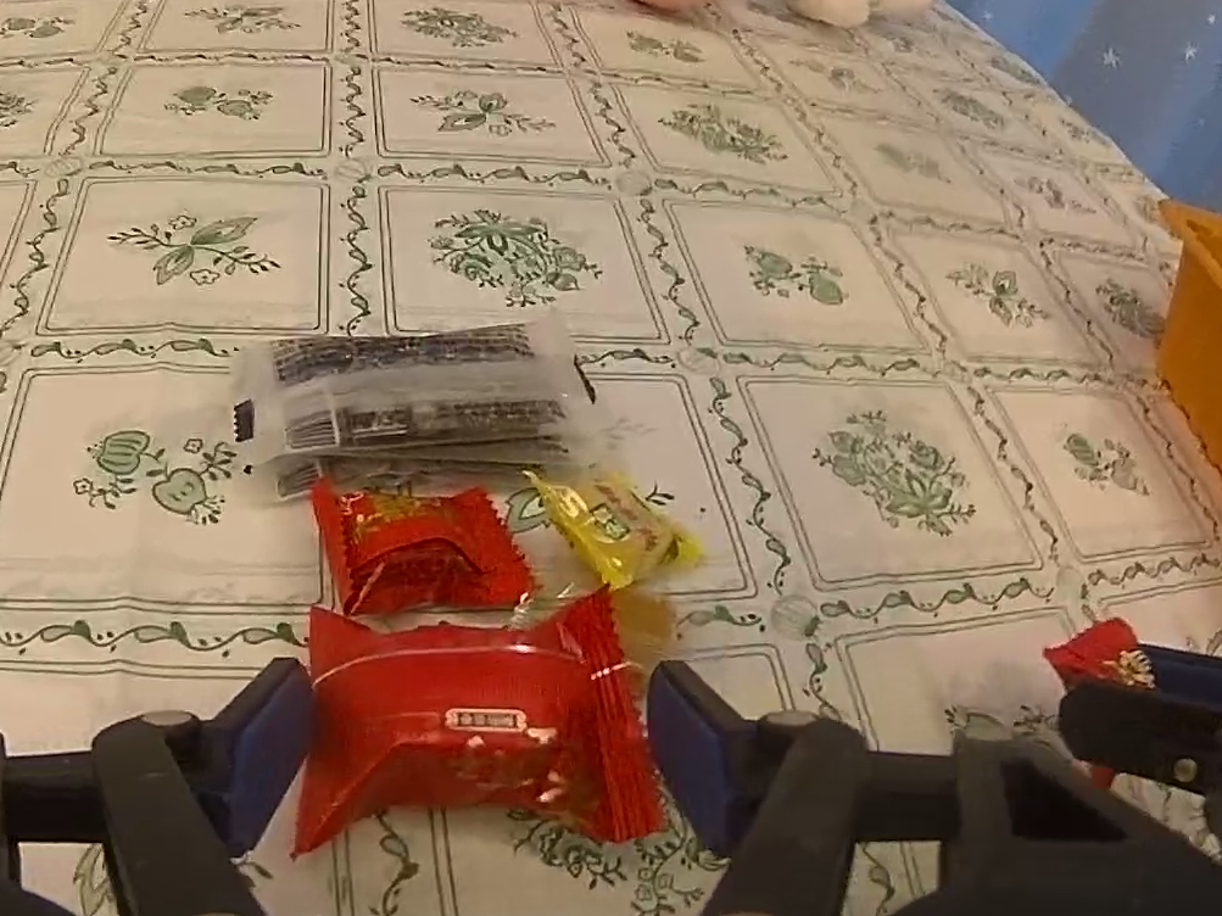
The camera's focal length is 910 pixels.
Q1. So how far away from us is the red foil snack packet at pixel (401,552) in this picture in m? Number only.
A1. 0.183

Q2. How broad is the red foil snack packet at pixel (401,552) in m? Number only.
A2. 0.023

